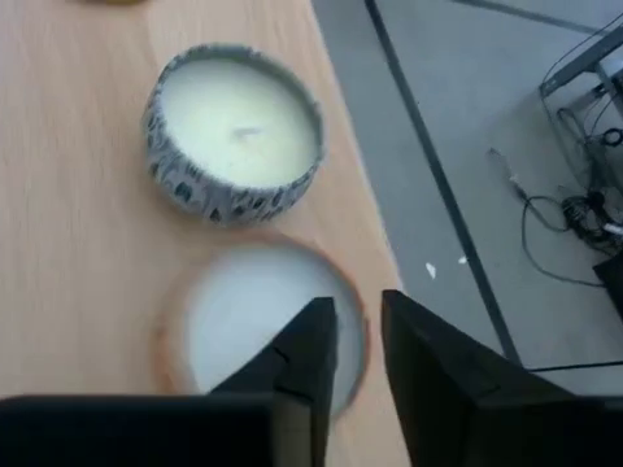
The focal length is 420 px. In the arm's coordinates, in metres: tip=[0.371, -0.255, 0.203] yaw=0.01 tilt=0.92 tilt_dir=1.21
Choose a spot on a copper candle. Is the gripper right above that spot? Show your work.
Copper candle: at (256, 326)
Where the gripper would land: (283, 347)
Offset right in the picture ≈ -0.011 m
Offset up in the picture ≈ 0.007 m
Picture right, in the arm's axes = (cos(yaw), sin(yaw)) = (cos(0.01), sin(0.01)) = (1.000, 0.010)
Picture up, in the arm's axes = (-sin(yaw), cos(yaw)) = (-0.010, 1.000)
Move = offset right * picture right + offset up * picture up = -0.011 * (1.000, 0.010) + 0.007 * (-0.010, 1.000) = (-0.011, 0.007) m
Goal = tip + move = (0.371, -0.255) + (-0.011, 0.007) = (0.360, -0.248) m
Length of the move = sqrt((-0.011)^2 + 0.007^2) = 0.013 m
Lined up (within 0.02 m)? 0.013 < 0.02, so yes
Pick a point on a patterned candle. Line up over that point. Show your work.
Patterned candle: at (234, 134)
Where the gripper would land: (283, 347)
Offset right in the picture ≈ -0.033 m
Offset up in the picture ≈ 0.061 m
Picture right, in the arm's axes = (cos(yaw), sin(yaw)) = (cos(0.01), sin(0.01)) = (1.000, 0.010)
Picture up, in the arm's axes = (-sin(yaw), cos(yaw)) = (-0.010, 1.000)
Move = offset right * picture right + offset up * picture up = -0.033 * (1.000, 0.010) + 0.061 * (-0.010, 1.000) = (-0.034, 0.061) m
Goal = tip + move = (0.371, -0.255) + (-0.034, 0.061) = (0.337, -0.194) m
Length of the move = sqrt((-0.034)^2 + 0.061^2) = 0.070 m
Already lined up (within 0.02 m)? 0.070 >= 0.02, so no
